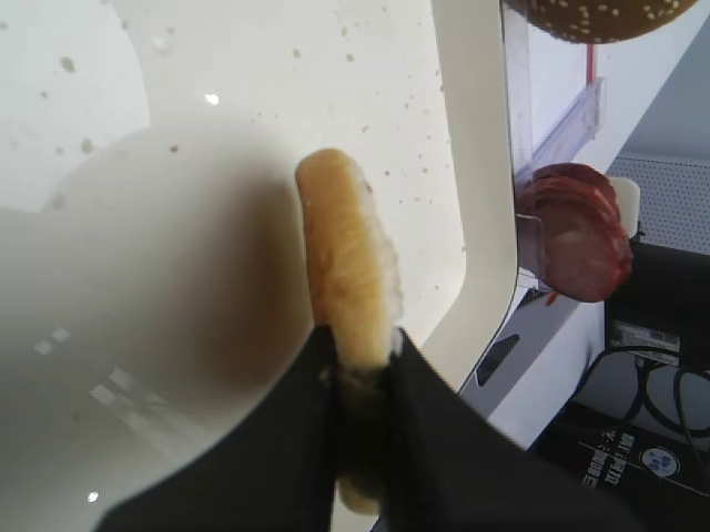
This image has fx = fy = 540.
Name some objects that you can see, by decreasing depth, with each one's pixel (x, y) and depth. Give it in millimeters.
- clear plastic holder: [577, 126]; 369 mm
- red sliced sausage: [588, 255]; 262 mm
- white tray: [152, 278]; 135 mm
- sesame burger bun: [352, 265]; 102 mm

